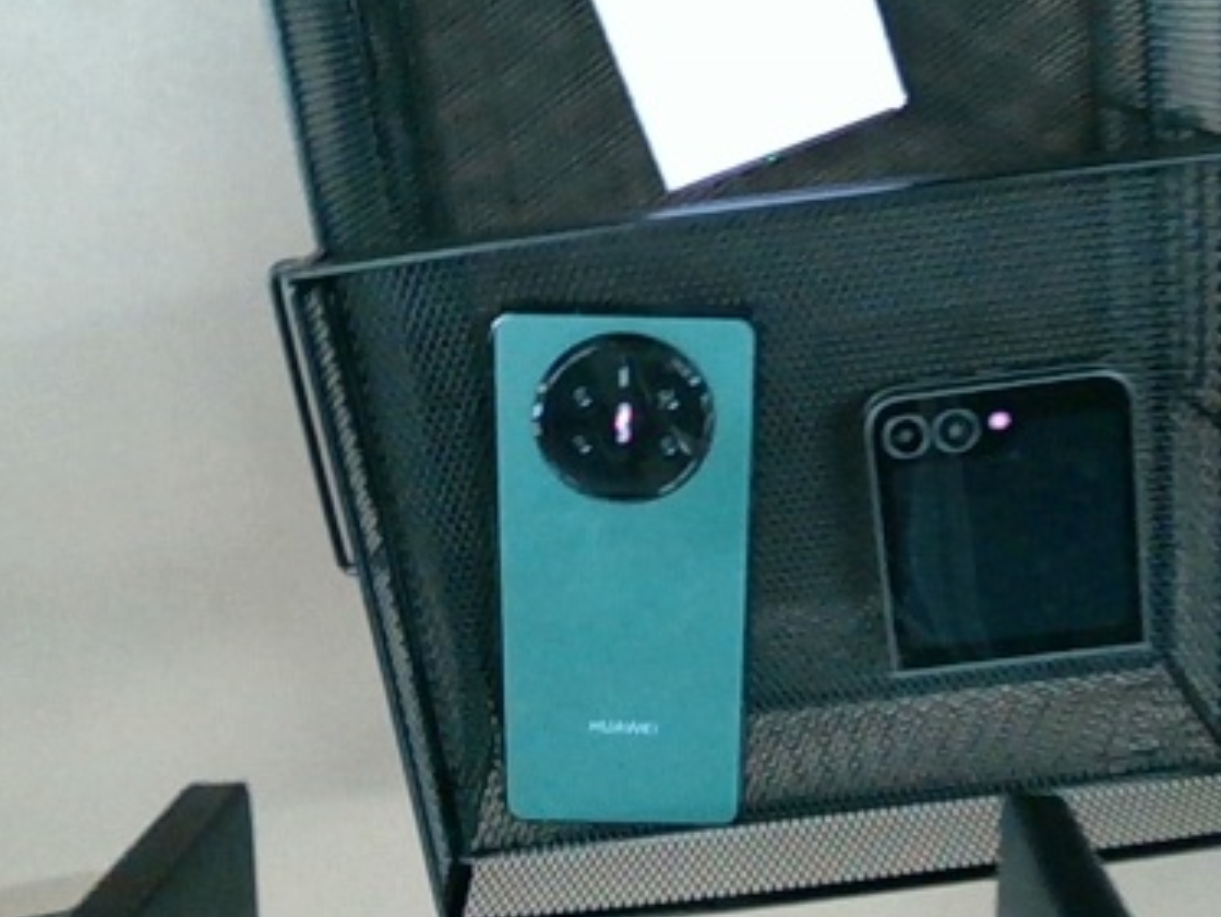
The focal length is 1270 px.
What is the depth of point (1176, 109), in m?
0.37
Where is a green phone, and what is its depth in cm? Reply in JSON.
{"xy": [620, 607], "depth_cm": 35.2}
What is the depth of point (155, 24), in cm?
43.6
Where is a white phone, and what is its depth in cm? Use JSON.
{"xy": [741, 4], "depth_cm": 35.6}
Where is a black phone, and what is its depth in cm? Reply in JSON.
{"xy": [1009, 525], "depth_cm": 34.7}
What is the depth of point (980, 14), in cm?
43.9
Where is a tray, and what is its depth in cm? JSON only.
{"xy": [780, 862], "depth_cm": 36.8}
